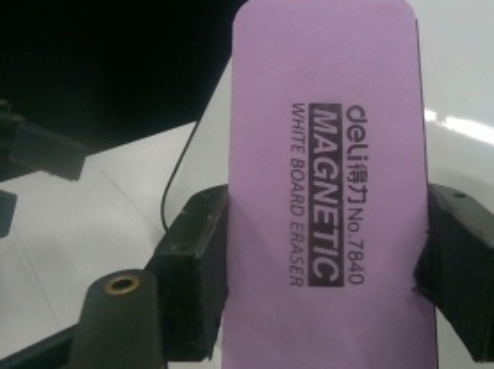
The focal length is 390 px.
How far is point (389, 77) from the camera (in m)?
0.091
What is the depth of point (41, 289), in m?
0.281
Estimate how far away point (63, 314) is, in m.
0.260
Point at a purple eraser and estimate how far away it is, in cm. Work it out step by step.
Location: (330, 343)
Endpoints: (230, 200), (425, 200)
Apparent size = 425 - 230 = 195 px
Actual size ≈ 4.5 cm
Depth = focal length · actual size / apparent size = 390 · 4.5 / 195 = 9.0 cm
